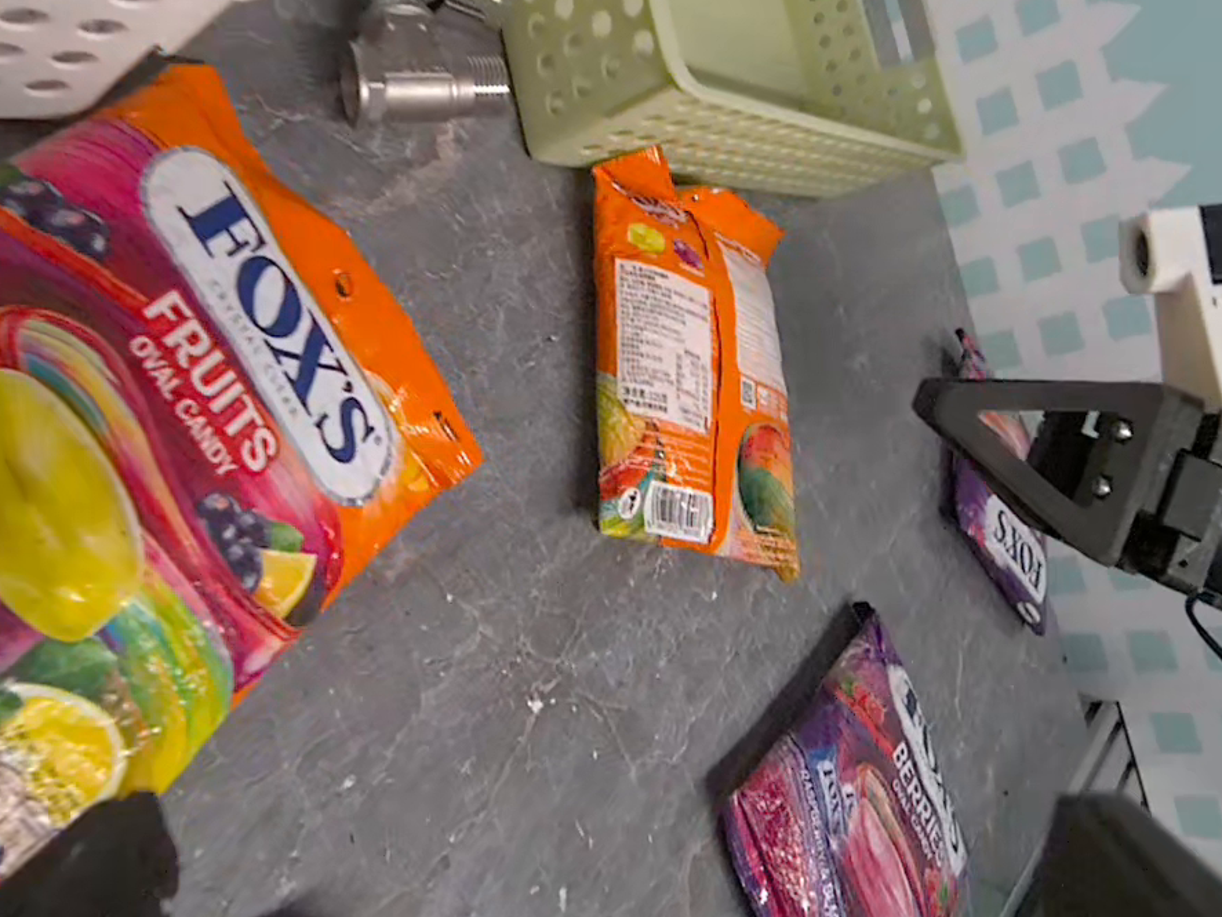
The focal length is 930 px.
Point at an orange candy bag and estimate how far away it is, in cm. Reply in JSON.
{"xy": [693, 390], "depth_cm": 37.0}
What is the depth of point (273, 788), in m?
0.236
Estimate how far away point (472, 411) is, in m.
0.320
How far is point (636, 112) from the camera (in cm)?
33.6
